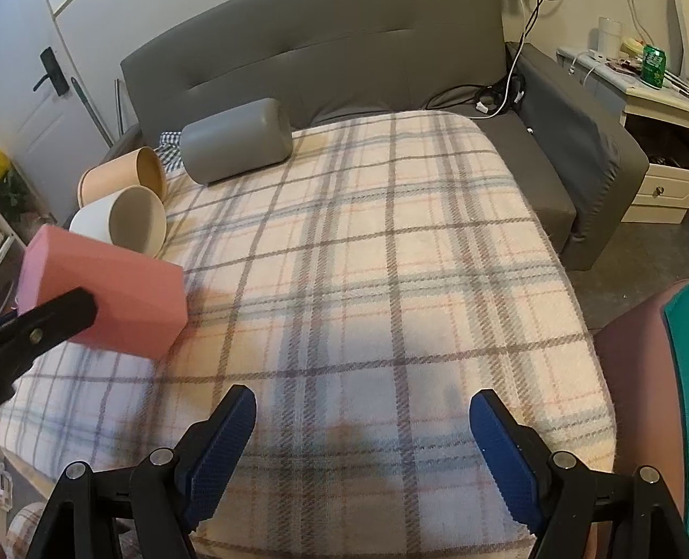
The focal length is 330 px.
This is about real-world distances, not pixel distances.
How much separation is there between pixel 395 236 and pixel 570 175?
506mm

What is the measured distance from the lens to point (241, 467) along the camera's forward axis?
0.137 meters

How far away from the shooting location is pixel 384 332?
0.554 ft

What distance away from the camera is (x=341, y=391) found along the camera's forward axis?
6.03 inches

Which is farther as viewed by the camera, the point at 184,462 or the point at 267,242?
the point at 267,242

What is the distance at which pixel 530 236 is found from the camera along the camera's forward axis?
18.7cm

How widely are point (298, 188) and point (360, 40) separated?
27.21 inches

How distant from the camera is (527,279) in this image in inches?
6.59

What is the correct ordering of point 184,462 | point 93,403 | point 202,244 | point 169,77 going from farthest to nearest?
point 169,77 → point 202,244 → point 93,403 → point 184,462

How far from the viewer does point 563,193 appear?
0.498 metres

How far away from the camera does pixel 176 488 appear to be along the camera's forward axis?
6.1 cm

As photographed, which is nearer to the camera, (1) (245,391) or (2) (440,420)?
(1) (245,391)

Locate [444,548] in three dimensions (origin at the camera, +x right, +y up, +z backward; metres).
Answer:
(0.039, -0.107, -0.095)

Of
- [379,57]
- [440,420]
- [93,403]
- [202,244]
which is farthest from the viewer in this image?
[379,57]

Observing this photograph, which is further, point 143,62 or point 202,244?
point 143,62

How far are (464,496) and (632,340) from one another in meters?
0.204

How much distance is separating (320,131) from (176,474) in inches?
14.00

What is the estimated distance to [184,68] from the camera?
0.771 metres

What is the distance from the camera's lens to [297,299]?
0.648 feet

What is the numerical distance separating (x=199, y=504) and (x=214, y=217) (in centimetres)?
26.2

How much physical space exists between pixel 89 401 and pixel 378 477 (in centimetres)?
21.9

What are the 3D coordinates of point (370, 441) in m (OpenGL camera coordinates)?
(0.011, -0.072, -0.134)

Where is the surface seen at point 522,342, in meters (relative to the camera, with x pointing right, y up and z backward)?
(0.088, -0.031, -0.145)
